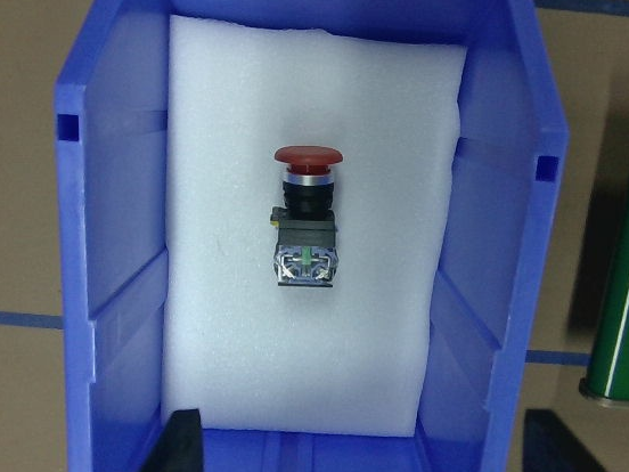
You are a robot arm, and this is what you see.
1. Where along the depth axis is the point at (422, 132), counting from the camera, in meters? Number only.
0.314
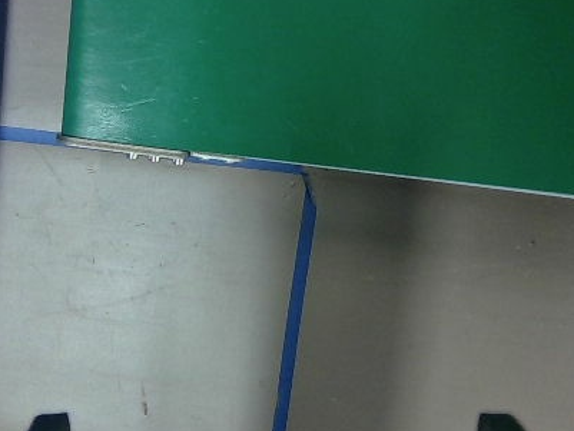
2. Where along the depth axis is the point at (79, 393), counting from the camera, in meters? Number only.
0.493
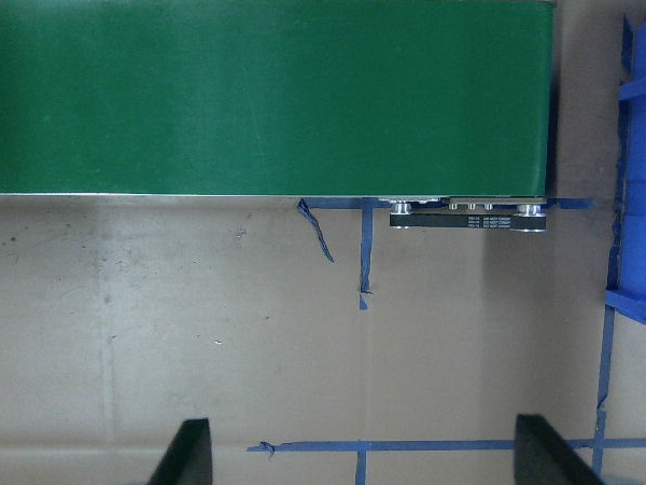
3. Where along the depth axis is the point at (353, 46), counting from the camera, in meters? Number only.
0.387
